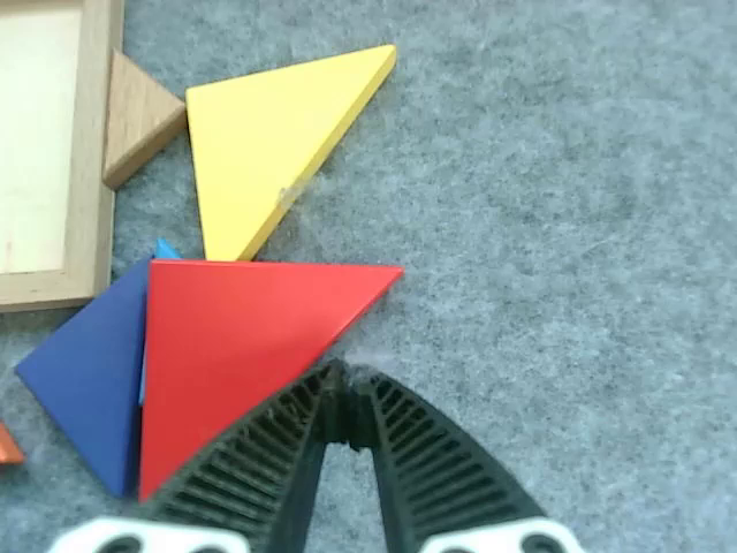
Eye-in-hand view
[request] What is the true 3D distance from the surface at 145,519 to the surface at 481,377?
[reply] Approximately 95mm.
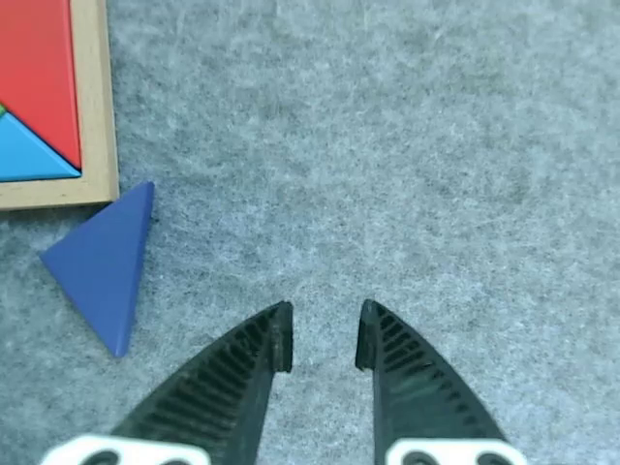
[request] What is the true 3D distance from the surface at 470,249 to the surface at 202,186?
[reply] Approximately 107mm.
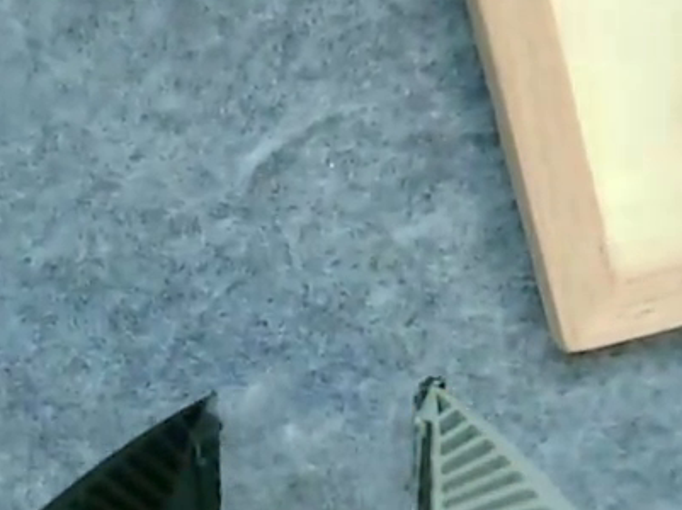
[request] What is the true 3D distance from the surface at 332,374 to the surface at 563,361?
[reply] Approximately 39mm.
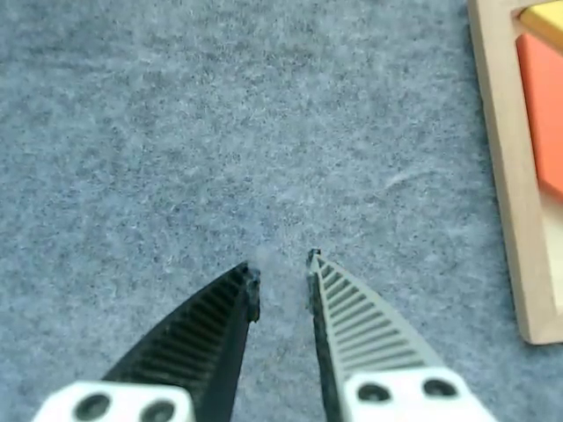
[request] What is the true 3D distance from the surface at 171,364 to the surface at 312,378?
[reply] Approximately 79mm.
